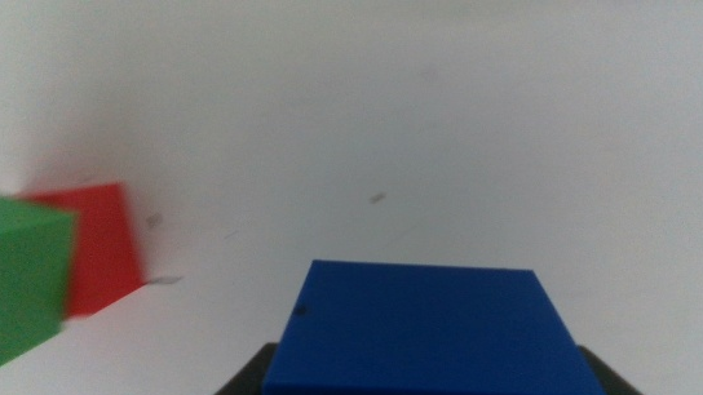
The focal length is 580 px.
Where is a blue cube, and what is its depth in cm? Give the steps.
Position in the image: (429, 373)
Edge pixels: (273, 362), (584, 362)
Span in pixels = 584 - 273 = 311 px
Physical span ~ 5.6 cm
Depth = focal length * physical span / span in pixels = 580 * 5.6 / 311 = 10.4 cm
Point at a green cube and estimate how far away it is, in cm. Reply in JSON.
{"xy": [23, 231], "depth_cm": 19.8}
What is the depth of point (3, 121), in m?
0.28
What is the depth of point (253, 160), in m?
0.27
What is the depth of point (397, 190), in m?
0.27
